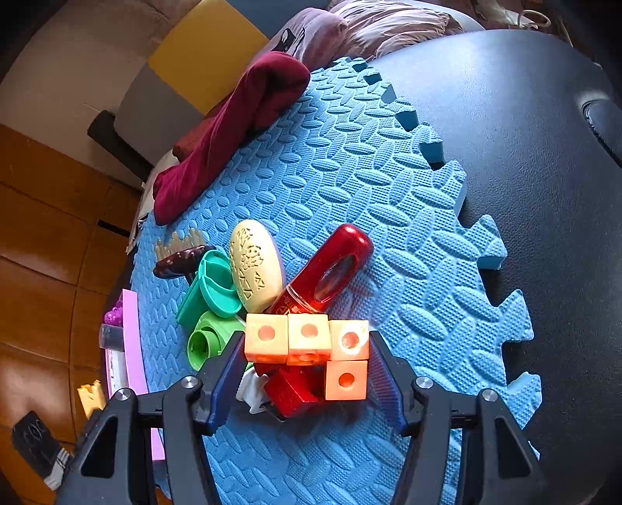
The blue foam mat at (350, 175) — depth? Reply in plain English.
It's roughly 166 millimetres from the lens.
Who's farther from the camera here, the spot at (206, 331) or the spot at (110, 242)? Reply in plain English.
That's the spot at (110, 242).
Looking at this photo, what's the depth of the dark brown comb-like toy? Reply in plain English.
The dark brown comb-like toy sits about 180 millimetres away.
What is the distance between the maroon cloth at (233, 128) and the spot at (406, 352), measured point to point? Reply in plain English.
Close to 280 millimetres.
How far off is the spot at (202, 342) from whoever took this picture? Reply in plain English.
Looks like 147 millimetres.
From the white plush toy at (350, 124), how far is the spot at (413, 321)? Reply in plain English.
I can't see the white plush toy here.
